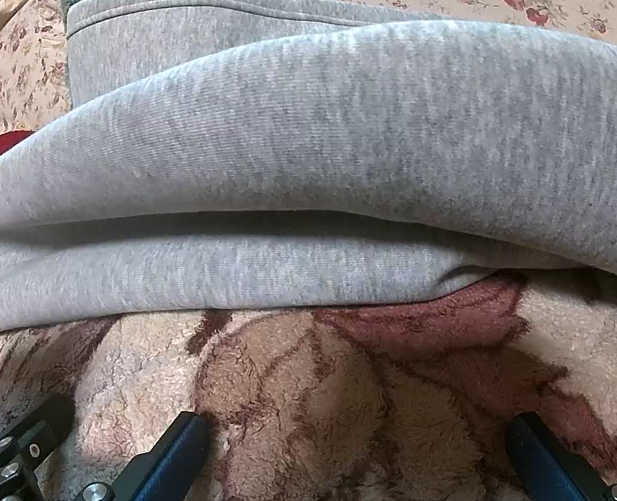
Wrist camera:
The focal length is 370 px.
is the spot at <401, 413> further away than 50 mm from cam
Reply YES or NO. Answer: YES
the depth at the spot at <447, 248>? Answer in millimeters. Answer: 122 mm
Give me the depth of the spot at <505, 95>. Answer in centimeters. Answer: 7 cm
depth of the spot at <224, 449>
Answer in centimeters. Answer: 10 cm
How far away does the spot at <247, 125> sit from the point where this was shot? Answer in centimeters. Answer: 8 cm
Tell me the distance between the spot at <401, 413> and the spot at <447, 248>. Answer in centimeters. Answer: 6 cm
